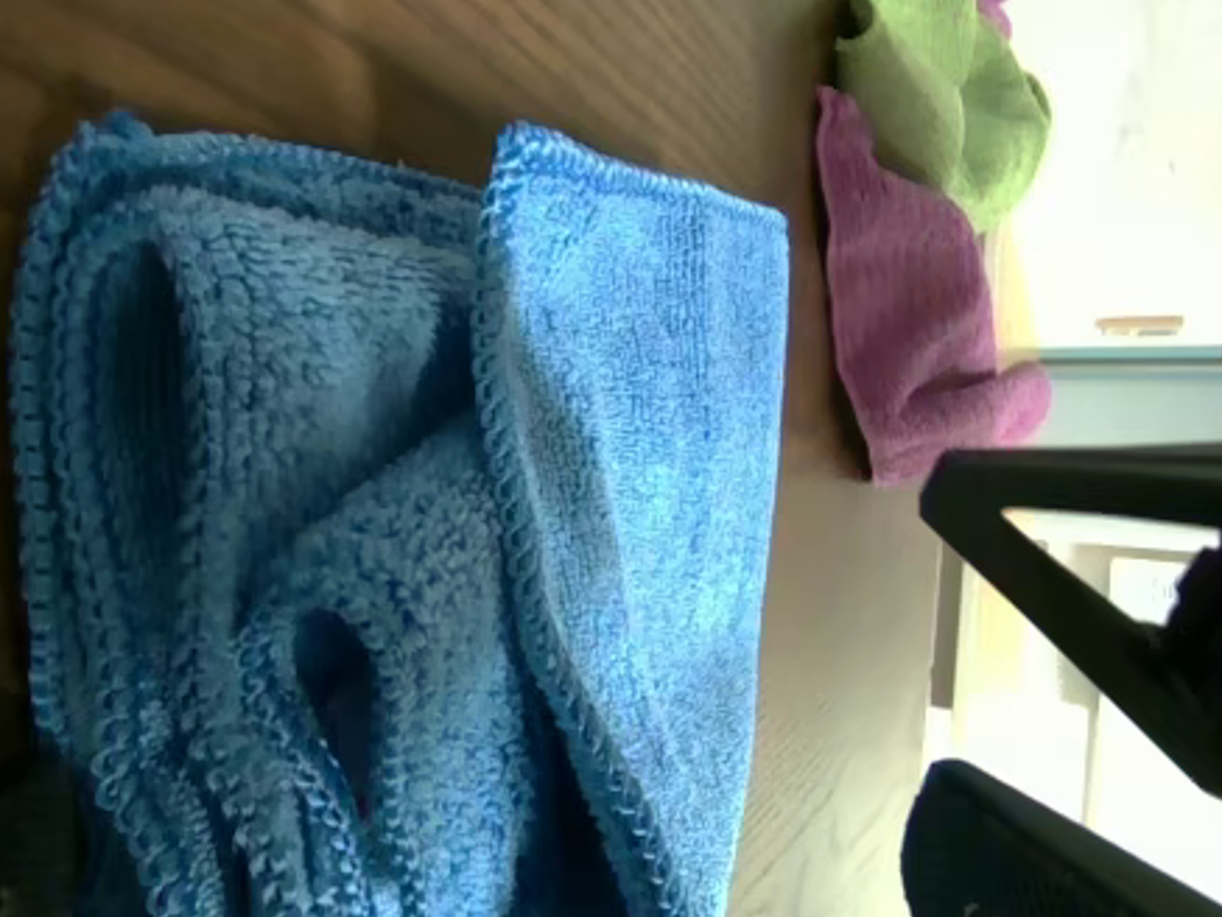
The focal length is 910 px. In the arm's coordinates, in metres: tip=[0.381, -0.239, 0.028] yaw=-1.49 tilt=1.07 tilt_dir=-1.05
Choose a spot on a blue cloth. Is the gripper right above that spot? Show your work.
Blue cloth: at (398, 392)
Going straight down, the gripper lands at: (412, 787)
Gap right in the image ~ 0.010 m
Gap up in the image ~ 0.043 m
Image right, in the arm's axes = (cos(yaw), sin(yaw)) = (cos(-1.49), sin(-1.49)) = (0.081, -0.997)
Image up, in the arm's axes = (-sin(yaw), cos(yaw)) = (0.997, 0.081)
Move = gap right * image right + gap up * image up = 0.010 * (0.081, -0.997) + 0.043 * (0.997, 0.081) = (0.044, -0.006) m
New position = tip + move = (0.381, -0.239) + (0.044, -0.006) = (0.425, -0.245) m
Length of the move = sqrt(0.044**2 + (-0.006)**2) = 0.044 m
Lined up (within 0.02 m)? 0.044 >= 0.02, so no
